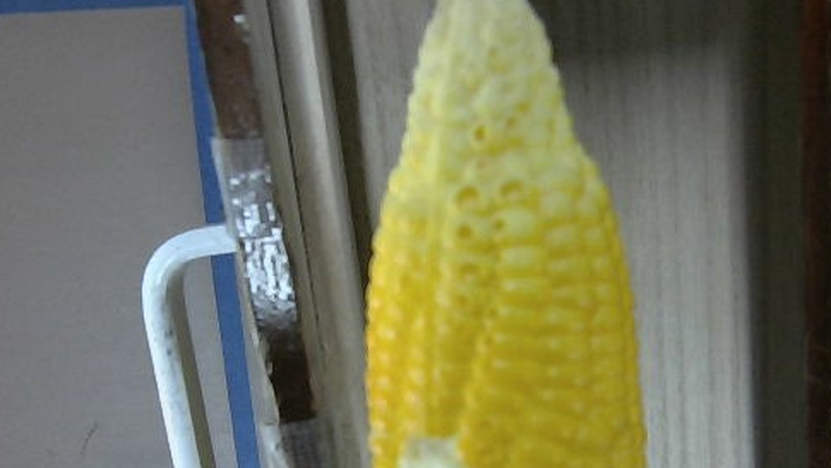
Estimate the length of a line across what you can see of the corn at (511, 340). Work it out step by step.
Real size ~ 4.0 cm
Opposite edges: (365, 348), (634, 334)
Size in the image = sqrt((634 - 365)**2 + (348 - 334)**2) = 269 px
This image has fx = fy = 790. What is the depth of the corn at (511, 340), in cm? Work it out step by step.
Distance from the camera = focal length * real size / size in the image = 790 * 4.0 / 269 = 11.7 cm
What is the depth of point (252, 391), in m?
0.366
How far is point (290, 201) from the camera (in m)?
0.178
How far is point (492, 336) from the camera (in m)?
0.109
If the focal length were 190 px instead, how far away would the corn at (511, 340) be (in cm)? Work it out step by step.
Distance from the camera = focal length * real size / size in the image = 190 * 4.0 / 269 = 2.8 cm
